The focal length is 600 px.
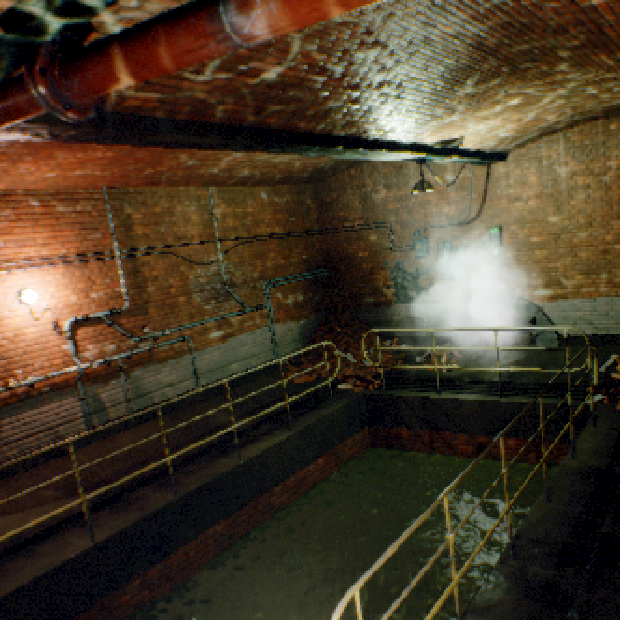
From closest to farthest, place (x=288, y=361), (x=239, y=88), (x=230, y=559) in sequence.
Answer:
(x=239, y=88), (x=230, y=559), (x=288, y=361)

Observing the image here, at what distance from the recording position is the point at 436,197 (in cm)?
1287

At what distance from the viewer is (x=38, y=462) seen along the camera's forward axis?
9365 mm

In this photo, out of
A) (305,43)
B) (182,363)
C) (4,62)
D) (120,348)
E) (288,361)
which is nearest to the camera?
(4,62)

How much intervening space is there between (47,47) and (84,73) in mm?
259

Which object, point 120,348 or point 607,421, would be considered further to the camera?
point 120,348

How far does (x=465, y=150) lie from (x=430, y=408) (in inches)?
189

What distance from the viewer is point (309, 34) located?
4392 millimetres

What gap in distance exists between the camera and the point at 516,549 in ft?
18.6

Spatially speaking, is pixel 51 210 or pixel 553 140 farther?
pixel 553 140

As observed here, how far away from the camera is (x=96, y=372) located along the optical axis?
10.2 metres

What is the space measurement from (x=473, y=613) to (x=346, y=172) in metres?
11.0

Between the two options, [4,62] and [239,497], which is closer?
[4,62]

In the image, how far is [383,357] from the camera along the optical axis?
44.4ft

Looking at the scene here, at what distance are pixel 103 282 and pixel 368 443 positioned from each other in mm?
5915

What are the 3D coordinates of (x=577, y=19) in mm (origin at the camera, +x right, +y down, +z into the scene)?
(2080, -2228, 4443)

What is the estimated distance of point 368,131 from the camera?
7.38 m

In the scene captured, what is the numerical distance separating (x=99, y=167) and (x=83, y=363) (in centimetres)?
306

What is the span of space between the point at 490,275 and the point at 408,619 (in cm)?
737

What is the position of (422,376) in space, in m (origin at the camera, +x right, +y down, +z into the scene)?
(2.45, 1.42, 12.35)

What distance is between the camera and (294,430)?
10531 millimetres

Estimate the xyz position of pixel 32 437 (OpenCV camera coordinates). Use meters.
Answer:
(-3.98, 1.92, 9.43)

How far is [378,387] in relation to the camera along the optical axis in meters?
12.4
